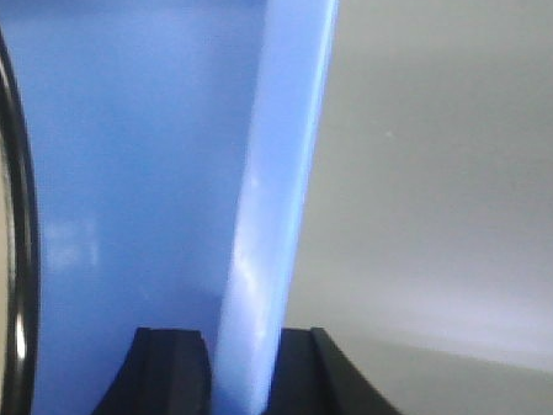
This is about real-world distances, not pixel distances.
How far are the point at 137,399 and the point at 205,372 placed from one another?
0.041ft

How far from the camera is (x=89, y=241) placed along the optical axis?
0.489 feet

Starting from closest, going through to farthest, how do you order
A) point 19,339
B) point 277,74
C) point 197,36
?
point 19,339 < point 277,74 < point 197,36

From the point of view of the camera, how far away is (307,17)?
11.0 centimetres

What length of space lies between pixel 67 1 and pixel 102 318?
8.1 centimetres

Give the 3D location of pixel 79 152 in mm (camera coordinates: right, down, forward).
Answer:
(-48, -14, 147)

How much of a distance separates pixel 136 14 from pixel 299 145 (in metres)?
0.064

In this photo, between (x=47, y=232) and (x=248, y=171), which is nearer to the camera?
(x=248, y=171)

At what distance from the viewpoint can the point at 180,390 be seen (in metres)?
0.086

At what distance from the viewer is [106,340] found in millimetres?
157

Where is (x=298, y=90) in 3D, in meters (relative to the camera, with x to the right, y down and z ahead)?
(0.004, -0.021, 0.108)

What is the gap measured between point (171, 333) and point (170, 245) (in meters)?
0.051

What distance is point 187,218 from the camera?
0.158m

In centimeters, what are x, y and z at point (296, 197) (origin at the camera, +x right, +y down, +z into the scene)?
(0.3, -0.2, 10.4)

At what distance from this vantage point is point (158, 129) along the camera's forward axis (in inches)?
5.71

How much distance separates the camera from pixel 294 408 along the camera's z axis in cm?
8.7

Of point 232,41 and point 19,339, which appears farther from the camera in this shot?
point 232,41

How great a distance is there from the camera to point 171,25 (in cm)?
14.3

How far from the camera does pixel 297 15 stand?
111 mm

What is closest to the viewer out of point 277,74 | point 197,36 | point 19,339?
point 19,339

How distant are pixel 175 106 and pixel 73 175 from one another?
0.032 m

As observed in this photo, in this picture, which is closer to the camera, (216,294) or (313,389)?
(313,389)
